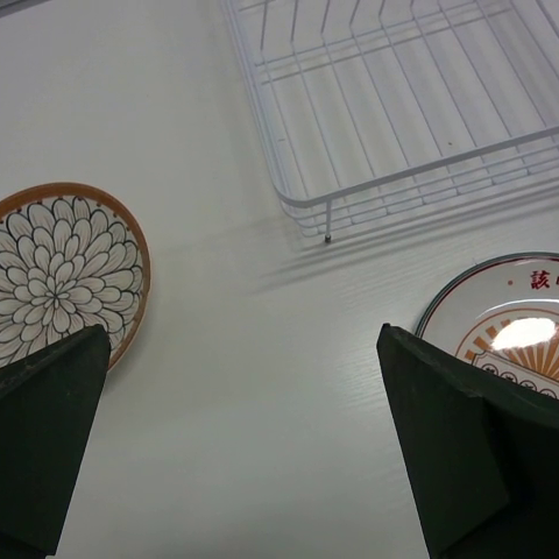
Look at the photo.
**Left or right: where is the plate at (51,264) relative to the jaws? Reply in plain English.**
With respect to the fingers, the plate at (51,264) is located on the left.

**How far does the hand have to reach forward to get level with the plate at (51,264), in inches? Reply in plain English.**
For the fingertips to be even with the plate at (51,264), the arm must advance 8.1 in.

